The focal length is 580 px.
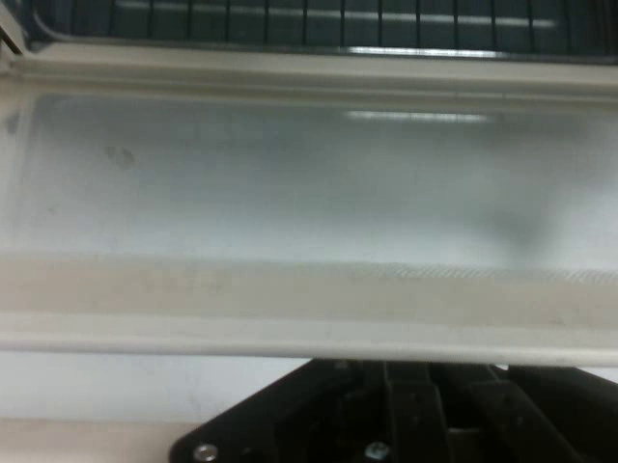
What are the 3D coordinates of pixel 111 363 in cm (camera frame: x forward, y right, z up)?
(34.3, -11.5, -7.7)

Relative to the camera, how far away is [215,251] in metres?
0.360

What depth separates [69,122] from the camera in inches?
14.94

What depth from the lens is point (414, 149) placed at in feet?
1.241

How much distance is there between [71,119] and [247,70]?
11.8 cm

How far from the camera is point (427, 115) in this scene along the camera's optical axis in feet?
1.261

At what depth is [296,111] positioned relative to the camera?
1.259 ft

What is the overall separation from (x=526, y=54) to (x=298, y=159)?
0.166 m

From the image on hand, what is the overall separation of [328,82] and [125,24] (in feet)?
0.458

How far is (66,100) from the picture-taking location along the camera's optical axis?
383mm

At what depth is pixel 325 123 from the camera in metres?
0.382

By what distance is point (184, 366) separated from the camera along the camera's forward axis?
1.124ft

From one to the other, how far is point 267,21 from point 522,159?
190mm

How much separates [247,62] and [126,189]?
111 millimetres

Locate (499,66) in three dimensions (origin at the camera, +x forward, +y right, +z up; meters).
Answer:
(0.380, 0.123, 0.107)

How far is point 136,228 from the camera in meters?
0.362

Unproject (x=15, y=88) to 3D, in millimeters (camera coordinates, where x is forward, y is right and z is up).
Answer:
(376, -187, 91)

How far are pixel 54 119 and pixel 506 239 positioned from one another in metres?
0.297
